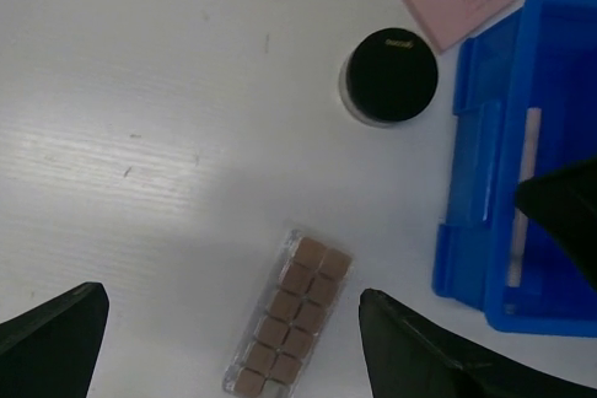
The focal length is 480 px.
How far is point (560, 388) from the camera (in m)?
0.073
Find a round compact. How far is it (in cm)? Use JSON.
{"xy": [390, 73], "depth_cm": 32.0}
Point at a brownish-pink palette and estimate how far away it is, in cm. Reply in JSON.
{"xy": [311, 269], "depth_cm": 34.4}
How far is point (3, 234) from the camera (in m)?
0.338
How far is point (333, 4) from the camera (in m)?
0.338
